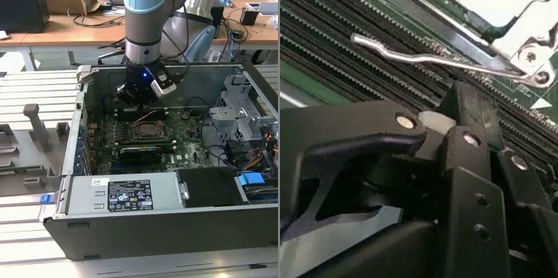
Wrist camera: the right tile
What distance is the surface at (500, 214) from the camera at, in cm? Around 9.3 centimetres.
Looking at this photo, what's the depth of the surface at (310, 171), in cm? 9.2 centimetres from the camera.
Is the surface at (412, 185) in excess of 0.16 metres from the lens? No
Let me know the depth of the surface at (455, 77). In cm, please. I'd say 17.3 centimetres.
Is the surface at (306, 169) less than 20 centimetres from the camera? Yes
